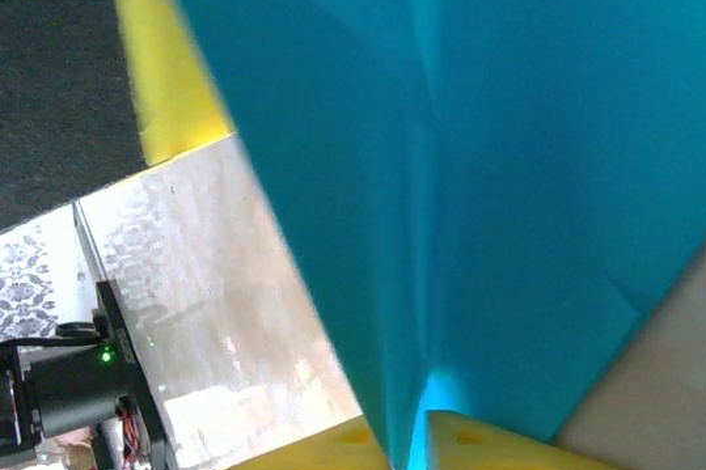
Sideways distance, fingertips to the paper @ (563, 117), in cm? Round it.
2 right
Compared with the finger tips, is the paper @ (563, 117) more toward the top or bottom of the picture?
top
